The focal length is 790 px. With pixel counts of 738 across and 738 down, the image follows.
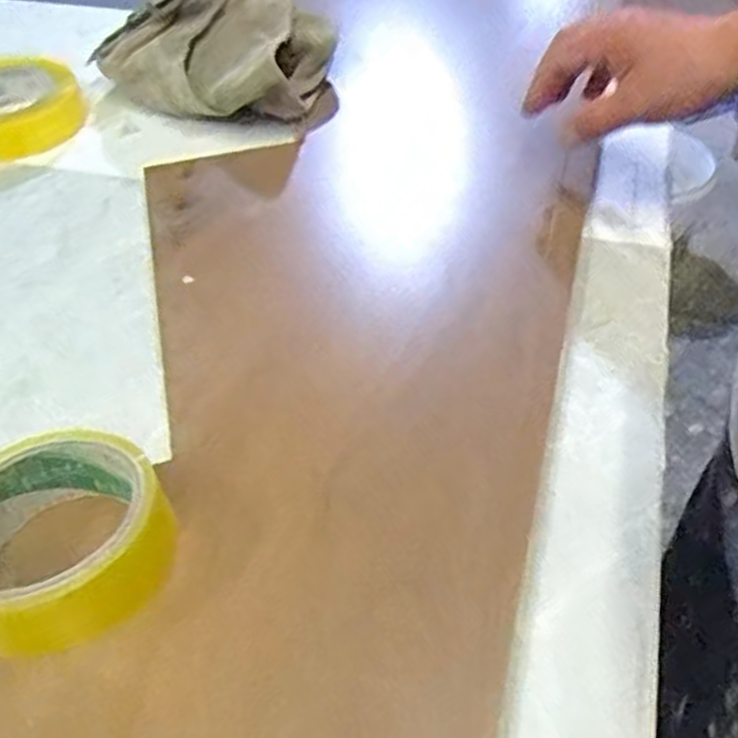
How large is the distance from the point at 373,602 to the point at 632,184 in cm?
38.7

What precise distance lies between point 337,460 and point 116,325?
19.5cm

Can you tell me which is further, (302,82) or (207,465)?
(302,82)

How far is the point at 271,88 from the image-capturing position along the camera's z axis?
0.634 meters

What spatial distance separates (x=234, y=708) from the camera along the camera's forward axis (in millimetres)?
346

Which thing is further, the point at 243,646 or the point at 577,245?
the point at 577,245

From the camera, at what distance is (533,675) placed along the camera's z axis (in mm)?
355

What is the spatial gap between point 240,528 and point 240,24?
1.519 feet

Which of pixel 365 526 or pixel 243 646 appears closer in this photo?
pixel 243 646

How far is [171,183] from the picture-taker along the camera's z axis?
0.615m

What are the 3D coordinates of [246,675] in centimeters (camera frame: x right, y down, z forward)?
(-5.3, 13.4, 35.6)

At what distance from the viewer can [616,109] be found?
498 millimetres

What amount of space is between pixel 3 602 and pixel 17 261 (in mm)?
314

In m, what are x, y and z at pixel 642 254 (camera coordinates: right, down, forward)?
(0.192, -0.080, 0.542)

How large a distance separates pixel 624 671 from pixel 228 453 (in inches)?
8.94

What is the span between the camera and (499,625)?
1.210ft

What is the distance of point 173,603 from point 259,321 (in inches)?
7.77

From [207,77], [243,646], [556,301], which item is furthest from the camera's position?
[207,77]

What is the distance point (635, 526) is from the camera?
0.400 metres

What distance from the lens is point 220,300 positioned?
53.1 cm

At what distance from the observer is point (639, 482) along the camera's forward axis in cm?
41.7

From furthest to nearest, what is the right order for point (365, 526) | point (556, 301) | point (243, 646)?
point (556, 301)
point (365, 526)
point (243, 646)

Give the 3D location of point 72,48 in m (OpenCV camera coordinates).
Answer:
(-0.337, -0.367, 0.921)
